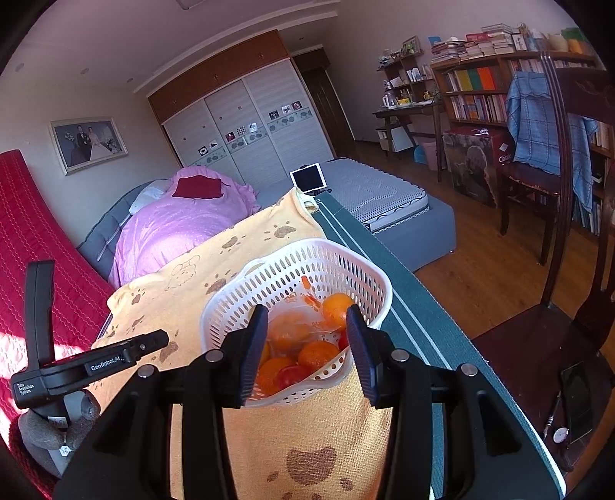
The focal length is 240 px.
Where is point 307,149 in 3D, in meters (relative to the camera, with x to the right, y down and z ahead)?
(0.045, -1.658, 3.570)

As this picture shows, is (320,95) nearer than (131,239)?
No

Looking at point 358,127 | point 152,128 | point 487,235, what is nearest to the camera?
point 487,235

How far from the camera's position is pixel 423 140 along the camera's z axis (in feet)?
8.32

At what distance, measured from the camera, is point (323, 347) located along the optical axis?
0.627 ft

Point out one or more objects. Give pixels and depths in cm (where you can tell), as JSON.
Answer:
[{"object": "basket", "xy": [307, 246], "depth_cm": 27.5}, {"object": "dark wooden chair", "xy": [538, 346]}]

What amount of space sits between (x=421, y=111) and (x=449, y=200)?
914mm

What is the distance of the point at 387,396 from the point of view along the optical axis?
6.2cm

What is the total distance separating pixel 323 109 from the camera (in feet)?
15.60

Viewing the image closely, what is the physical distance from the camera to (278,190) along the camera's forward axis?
7.474ft

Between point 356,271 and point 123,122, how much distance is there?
3411mm

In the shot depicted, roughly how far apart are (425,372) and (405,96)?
3.12 m

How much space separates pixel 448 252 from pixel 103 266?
2182mm

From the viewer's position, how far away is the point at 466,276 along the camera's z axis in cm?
100.1

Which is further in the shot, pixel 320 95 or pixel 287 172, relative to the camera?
pixel 320 95

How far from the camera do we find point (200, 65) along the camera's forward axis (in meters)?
2.65

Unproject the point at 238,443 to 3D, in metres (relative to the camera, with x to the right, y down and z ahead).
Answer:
(-0.063, 0.182, 0.165)

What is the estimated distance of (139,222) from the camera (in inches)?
51.55
